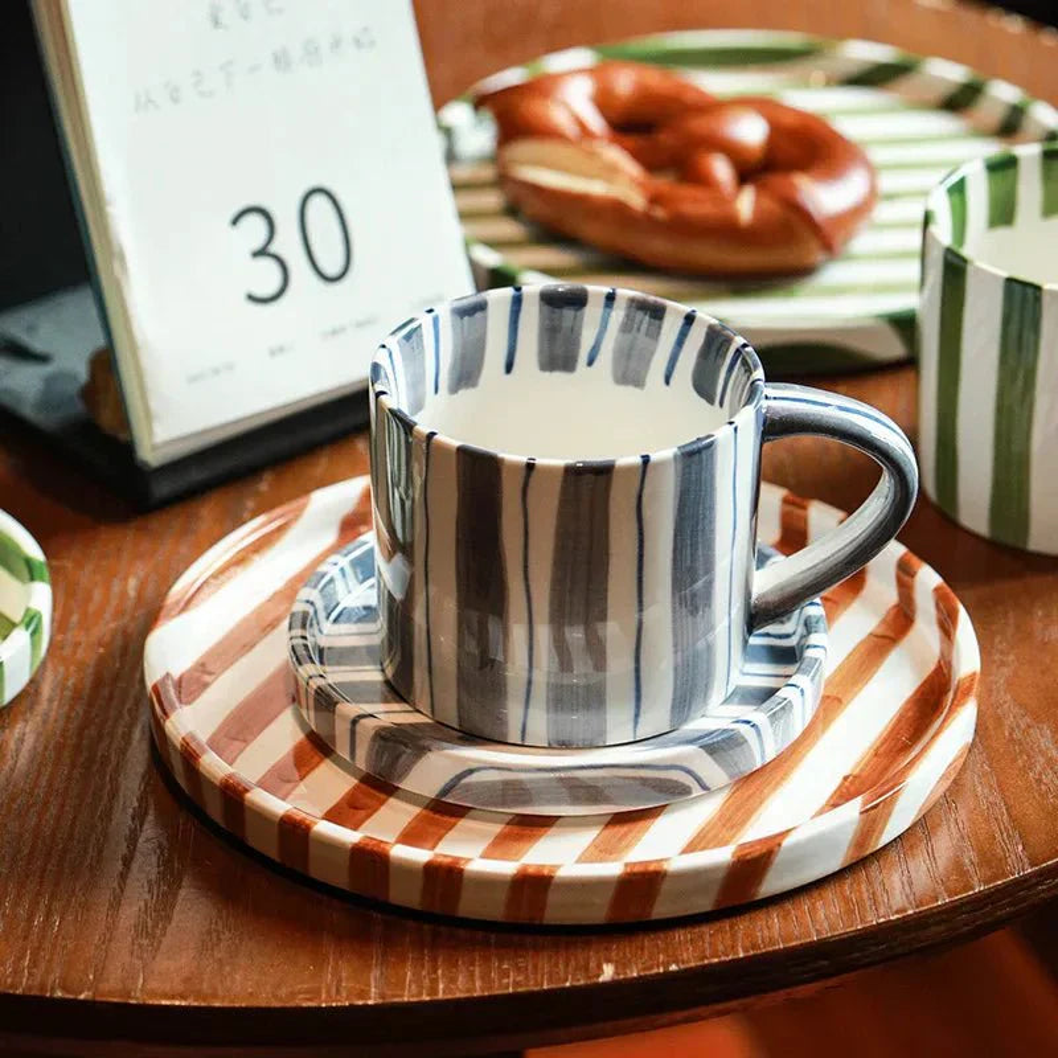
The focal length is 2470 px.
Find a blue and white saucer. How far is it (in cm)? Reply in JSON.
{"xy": [533, 771], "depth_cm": 53.5}
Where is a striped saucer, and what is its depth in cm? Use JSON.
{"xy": [528, 854], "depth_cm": 52.7}
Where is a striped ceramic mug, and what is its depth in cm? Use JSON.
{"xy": [589, 511], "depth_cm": 51.4}
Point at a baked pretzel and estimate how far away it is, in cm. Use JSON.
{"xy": [679, 169], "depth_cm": 83.1}
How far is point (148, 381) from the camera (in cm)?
65.2
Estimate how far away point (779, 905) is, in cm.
52.8
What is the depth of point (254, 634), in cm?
60.1
